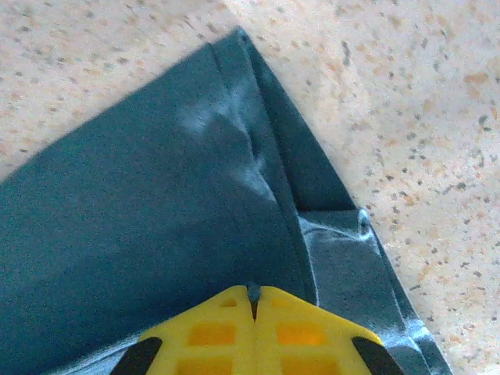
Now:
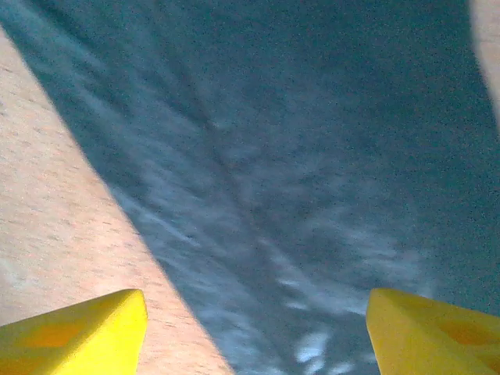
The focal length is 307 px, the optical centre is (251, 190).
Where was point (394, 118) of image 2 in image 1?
out of view
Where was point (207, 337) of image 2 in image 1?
out of view
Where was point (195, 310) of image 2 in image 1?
out of view
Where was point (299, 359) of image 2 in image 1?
out of view
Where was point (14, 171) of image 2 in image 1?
out of view
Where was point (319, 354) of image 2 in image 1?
out of view
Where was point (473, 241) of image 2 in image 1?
out of view
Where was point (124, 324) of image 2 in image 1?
on the gripper
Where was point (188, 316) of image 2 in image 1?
out of view
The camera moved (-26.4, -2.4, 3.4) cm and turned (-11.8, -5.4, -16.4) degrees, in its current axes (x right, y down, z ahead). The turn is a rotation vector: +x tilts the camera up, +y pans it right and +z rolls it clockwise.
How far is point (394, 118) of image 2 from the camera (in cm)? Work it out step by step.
In image 1: out of view, so can't triangulate
Estimated depth: about 13.5 cm
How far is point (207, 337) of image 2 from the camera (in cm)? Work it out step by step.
In image 1: out of view, so can't triangulate
Estimated depth: about 24.3 cm
